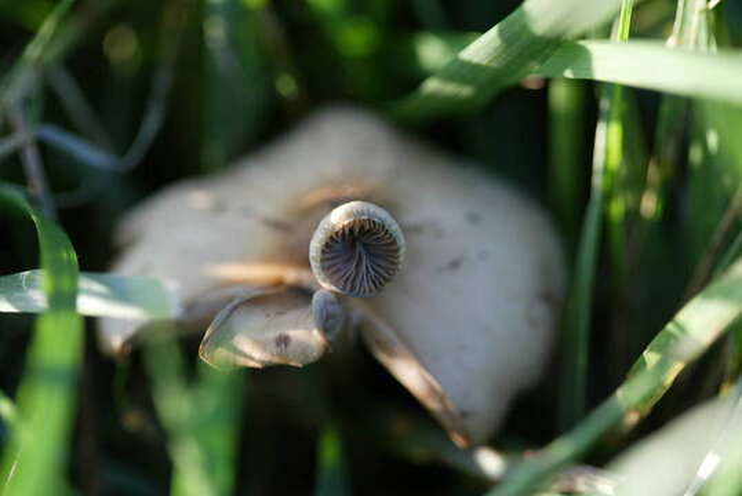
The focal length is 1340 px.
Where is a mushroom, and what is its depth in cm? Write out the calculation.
Location: (414, 252)
Edge pixels: (124, 219), (555, 306)
Apparent size = √((555 − 124)² + (306 − 219)²) = 440 px
Physical size ≈ 5.0 cm
Distance = focal length × physical size ÷ apparent size = 1340 × 5.0 ÷ 440 = 15.2 cm
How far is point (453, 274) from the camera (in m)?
0.153
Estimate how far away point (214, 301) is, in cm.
14.7
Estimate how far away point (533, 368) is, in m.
0.152
